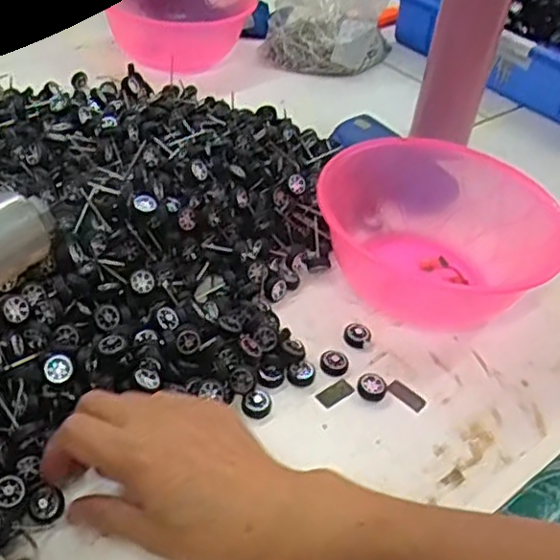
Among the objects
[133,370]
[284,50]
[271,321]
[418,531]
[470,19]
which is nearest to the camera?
[418,531]

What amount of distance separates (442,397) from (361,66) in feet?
1.796

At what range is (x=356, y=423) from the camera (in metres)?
0.485

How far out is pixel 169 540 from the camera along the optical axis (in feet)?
1.163

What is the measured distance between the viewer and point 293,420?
0.481 m

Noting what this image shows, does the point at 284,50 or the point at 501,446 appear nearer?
the point at 501,446

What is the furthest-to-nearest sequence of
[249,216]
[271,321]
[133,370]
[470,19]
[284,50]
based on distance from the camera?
[284,50] > [470,19] > [249,216] > [271,321] > [133,370]

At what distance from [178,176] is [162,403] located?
9.35 inches

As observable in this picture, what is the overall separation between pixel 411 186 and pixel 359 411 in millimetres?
265

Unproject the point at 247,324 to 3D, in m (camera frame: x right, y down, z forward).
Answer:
(-0.023, 0.032, 0.511)

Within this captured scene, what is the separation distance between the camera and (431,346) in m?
0.549

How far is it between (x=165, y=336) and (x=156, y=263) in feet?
0.259

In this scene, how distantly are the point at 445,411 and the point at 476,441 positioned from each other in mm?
29

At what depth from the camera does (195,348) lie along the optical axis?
1.555 ft

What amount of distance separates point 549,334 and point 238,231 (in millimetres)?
264

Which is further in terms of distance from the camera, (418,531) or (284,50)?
(284,50)

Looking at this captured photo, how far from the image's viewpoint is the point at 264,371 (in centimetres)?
50.0

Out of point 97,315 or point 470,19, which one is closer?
point 97,315

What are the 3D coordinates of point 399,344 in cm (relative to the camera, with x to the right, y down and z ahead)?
(9.0, 4.9, 54.1)

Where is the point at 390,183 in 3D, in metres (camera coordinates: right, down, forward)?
(0.104, -0.090, 0.662)

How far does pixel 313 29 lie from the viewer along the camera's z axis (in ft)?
2.974

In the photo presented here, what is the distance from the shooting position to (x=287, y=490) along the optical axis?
0.356 m

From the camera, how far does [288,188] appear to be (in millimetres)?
605
